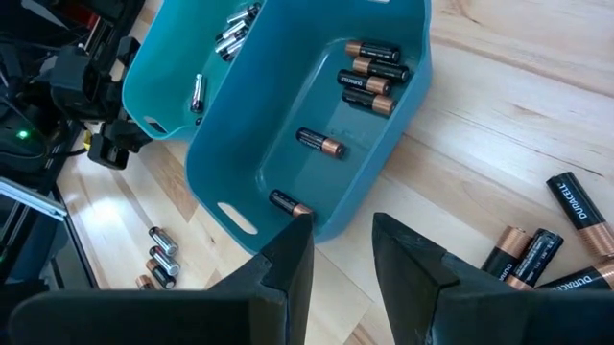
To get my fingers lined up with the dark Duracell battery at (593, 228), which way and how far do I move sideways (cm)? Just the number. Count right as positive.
+14.5
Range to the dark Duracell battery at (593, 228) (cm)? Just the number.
17.0
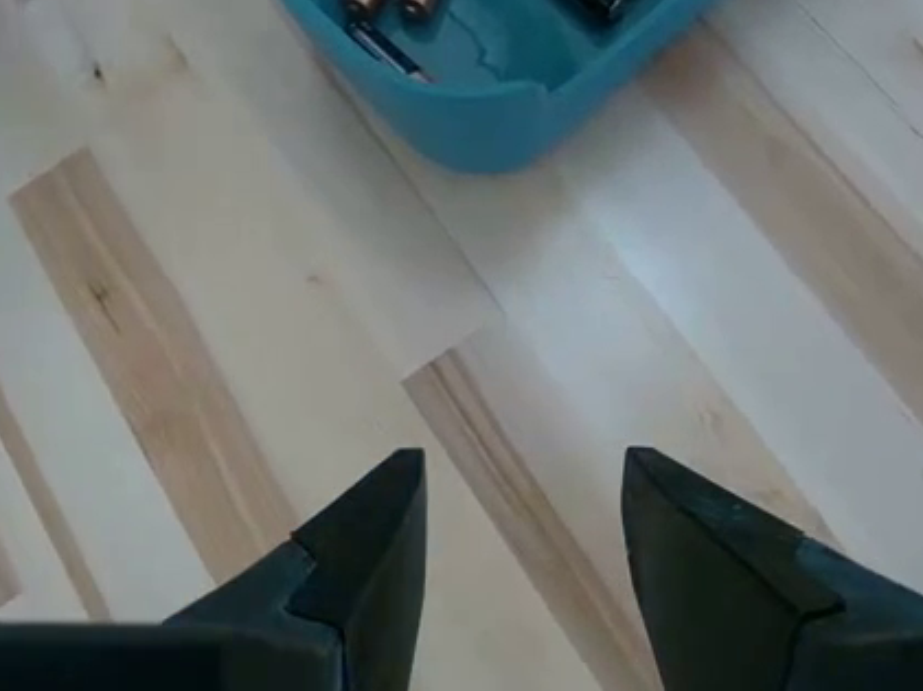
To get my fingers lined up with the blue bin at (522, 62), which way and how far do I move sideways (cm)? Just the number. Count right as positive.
+1.5
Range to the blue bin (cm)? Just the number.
26.0
